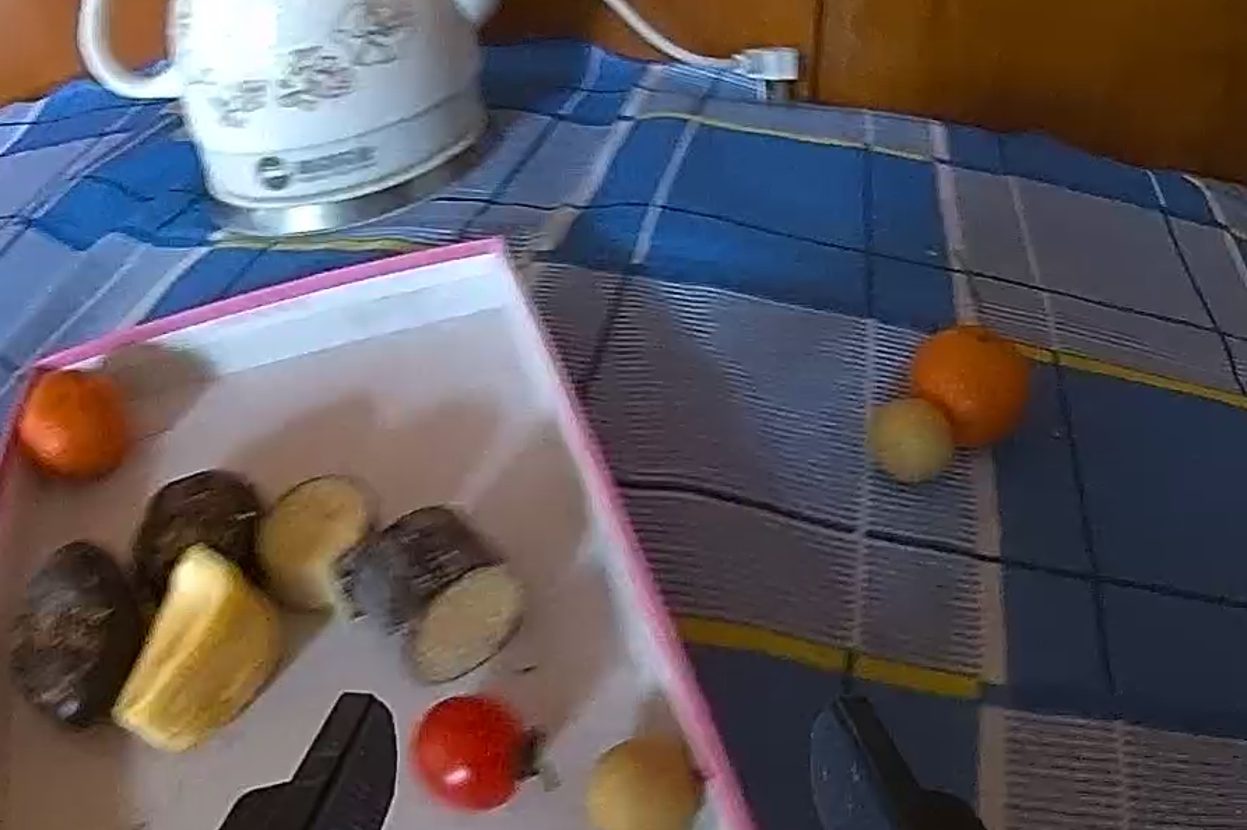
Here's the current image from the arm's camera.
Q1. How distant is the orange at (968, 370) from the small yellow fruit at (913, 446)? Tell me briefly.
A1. Around 34 mm, point to point.

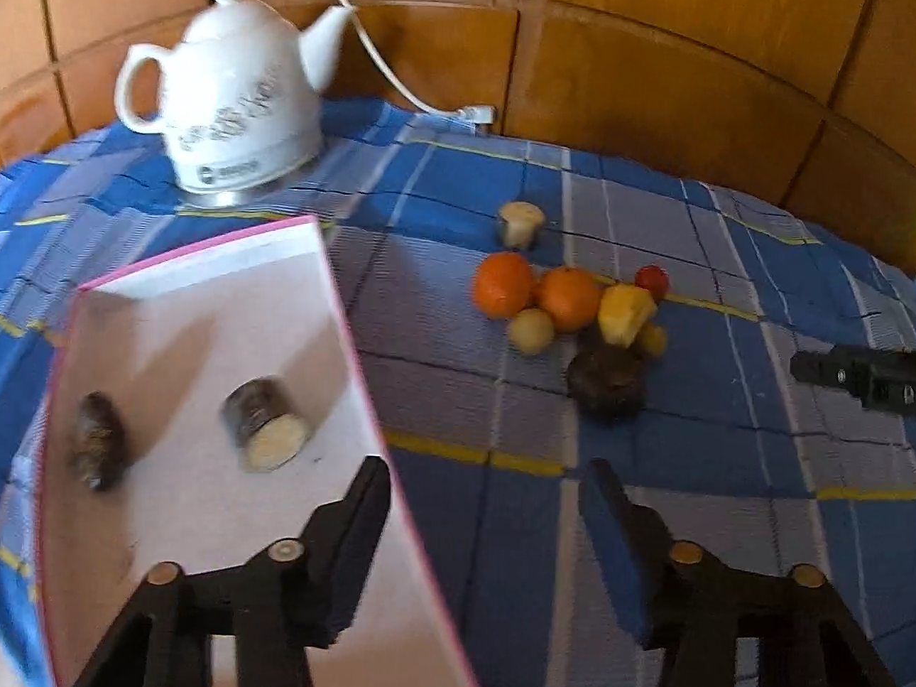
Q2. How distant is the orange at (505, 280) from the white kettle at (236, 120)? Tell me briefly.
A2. Around 246 mm, point to point.

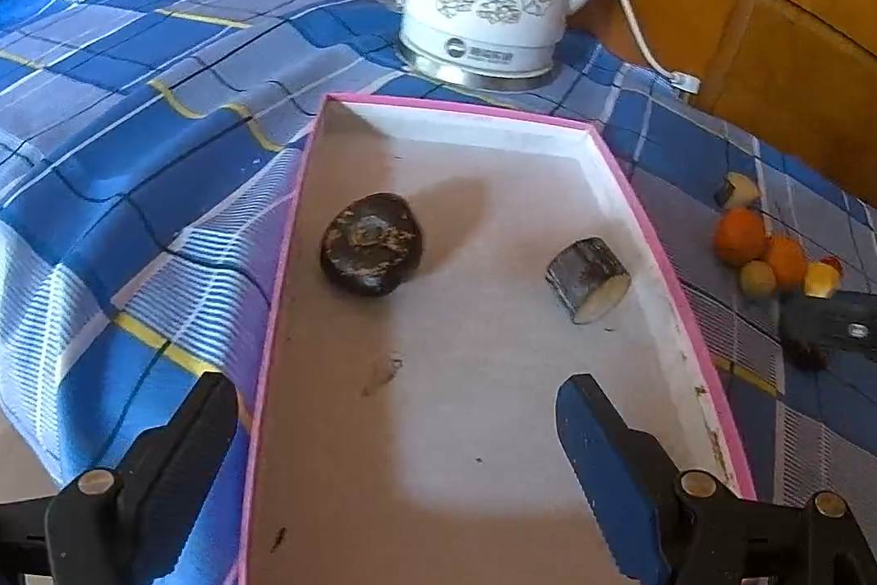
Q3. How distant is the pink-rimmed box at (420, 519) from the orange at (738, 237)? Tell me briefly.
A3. Around 264 mm, point to point.

